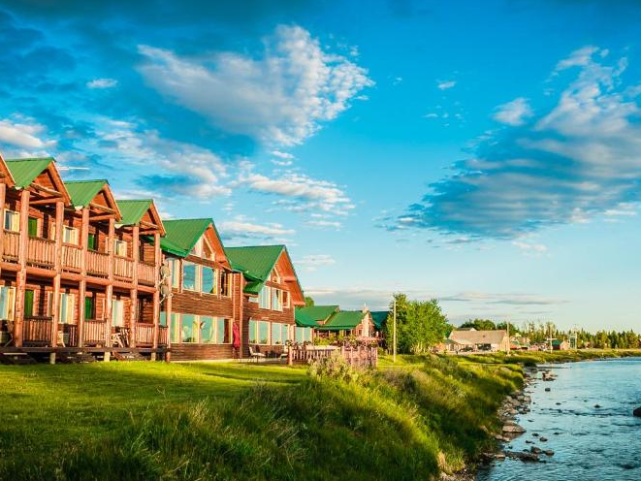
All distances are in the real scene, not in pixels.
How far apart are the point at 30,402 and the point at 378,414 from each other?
336 inches

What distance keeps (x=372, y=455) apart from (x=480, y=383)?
2860cm

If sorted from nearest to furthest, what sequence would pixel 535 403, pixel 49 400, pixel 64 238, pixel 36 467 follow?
pixel 36 467, pixel 49 400, pixel 64 238, pixel 535 403

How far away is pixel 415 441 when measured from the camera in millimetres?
16979

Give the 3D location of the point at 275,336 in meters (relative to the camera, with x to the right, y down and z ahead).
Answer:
(-3.60, 7.83, 52.34)

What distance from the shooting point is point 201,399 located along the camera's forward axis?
51.2ft

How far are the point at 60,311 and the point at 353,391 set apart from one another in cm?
1858

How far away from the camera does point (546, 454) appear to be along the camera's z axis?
824 inches

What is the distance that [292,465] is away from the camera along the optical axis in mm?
10911

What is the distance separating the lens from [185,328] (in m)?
39.7

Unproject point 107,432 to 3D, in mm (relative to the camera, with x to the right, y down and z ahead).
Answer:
(-3555, 3215, 10843)

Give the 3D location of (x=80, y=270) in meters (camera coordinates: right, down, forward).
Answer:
(-10.85, 1.35, 29.63)

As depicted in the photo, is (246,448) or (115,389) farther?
(115,389)

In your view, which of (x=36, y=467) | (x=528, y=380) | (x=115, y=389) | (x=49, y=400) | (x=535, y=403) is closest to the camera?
(x=36, y=467)

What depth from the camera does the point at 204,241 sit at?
42195 mm

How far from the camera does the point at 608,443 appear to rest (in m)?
23.7

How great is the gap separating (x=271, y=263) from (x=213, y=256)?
795cm

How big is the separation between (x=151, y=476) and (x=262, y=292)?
4180 centimetres

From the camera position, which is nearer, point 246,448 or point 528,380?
point 246,448

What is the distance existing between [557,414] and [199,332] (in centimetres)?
2175

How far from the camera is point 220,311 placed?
144ft

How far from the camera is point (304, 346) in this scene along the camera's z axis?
41.6 meters
